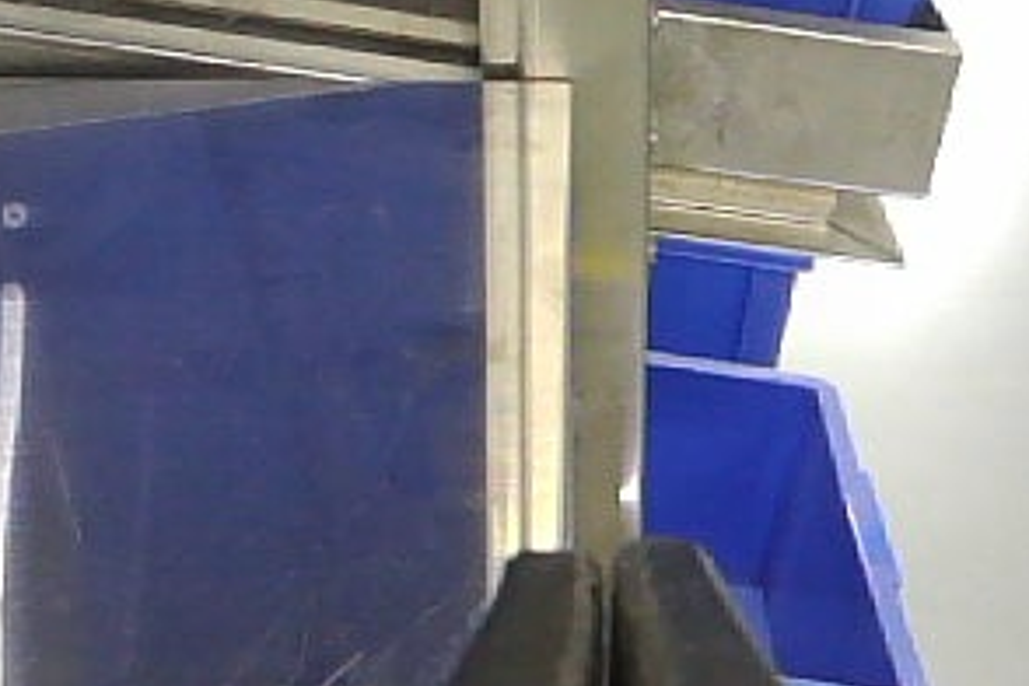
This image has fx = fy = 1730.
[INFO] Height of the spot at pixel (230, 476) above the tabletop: 0 mm
